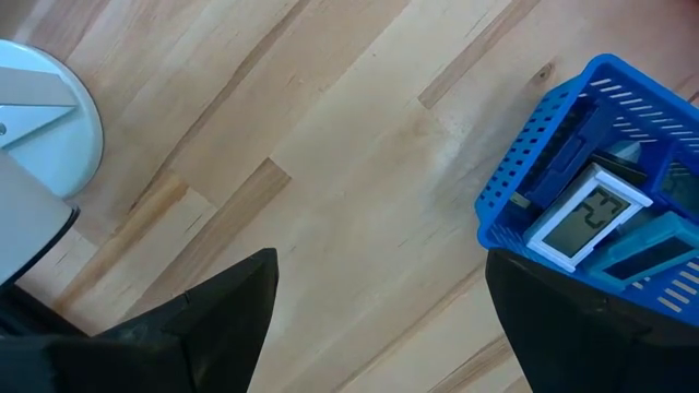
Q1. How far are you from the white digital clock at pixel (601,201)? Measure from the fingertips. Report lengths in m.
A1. 0.167 m, roughly.

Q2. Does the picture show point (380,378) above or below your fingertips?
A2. Point (380,378) appears below the fingertips in the picture.

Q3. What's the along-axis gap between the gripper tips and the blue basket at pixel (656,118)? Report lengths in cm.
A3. Still 10.2 cm.

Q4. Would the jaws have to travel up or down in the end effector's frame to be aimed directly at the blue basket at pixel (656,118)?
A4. Move up.

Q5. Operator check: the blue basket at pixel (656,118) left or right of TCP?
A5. I'm going with right.

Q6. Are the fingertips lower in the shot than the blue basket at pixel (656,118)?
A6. Yes.

